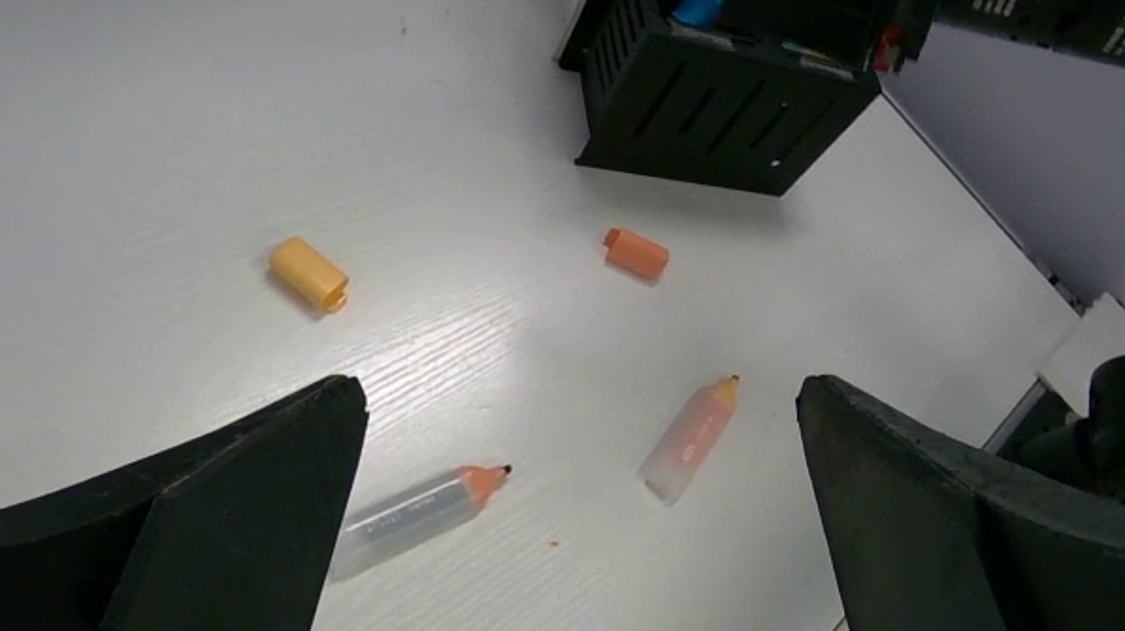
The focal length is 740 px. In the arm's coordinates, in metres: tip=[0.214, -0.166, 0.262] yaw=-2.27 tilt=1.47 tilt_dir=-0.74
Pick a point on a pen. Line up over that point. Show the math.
Pen: pixel (396, 524)
Going straight down, the gripper lands at: (391, 613)
Error right in the picture ≈ -0.005 m
Error up in the picture ≈ 0.040 m
Picture right, in the arm's axes = (cos(yaw), sin(yaw)) = (cos(-2.27), sin(-2.27)) = (-0.644, -0.765)
Picture up, in the arm's axes = (-sin(yaw), cos(yaw)) = (0.765, -0.644)
Move = error right × picture right + error up × picture up = -0.005 × (-0.644, -0.765) + 0.040 × (0.765, -0.644) = (0.034, -0.022) m
Goal = tip + move = (0.214, -0.166) + (0.034, -0.022) = (0.248, -0.188) m
Length of the move = √(0.034² + (-0.022)²) = 0.040 m
Lined up before the move (within 0.02 m)? 0.040 ≥ 0.02, so no
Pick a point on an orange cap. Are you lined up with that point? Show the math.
Orange cap: pixel (630, 251)
Going straight down, the gripper lands at: (391, 613)
Error right in the picture ≈ 0.121 m
Error up in the picture ≈ 0.239 m
Picture right, in the arm's axes = (cos(yaw), sin(yaw)) = (cos(-2.27), sin(-2.27)) = (-0.644, -0.765)
Picture up, in the arm's axes = (-sin(yaw), cos(yaw)) = (0.765, -0.644)
Move = error right × picture right + error up × picture up = 0.121 × (-0.644, -0.765) + 0.239 × (0.765, -0.644) = (0.105, -0.246) m
Goal = tip + move = (0.214, -0.166) + (0.105, -0.246) = (0.319, -0.412) m
Length of the move = √(0.105² + (-0.246)²) = 0.267 m
Lined up (within 0.02 m)? 0.267 ≥ 0.02, so no
